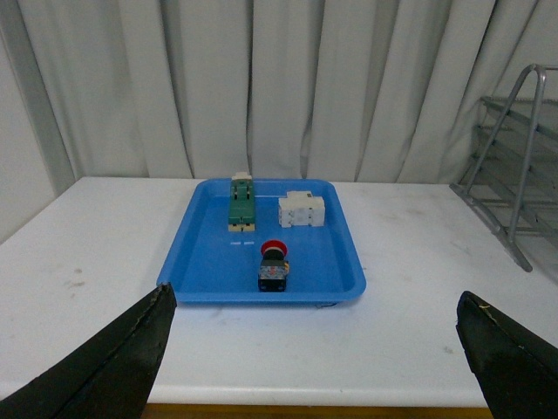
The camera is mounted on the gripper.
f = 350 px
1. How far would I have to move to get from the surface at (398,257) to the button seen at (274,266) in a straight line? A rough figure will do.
around 21 centimeters
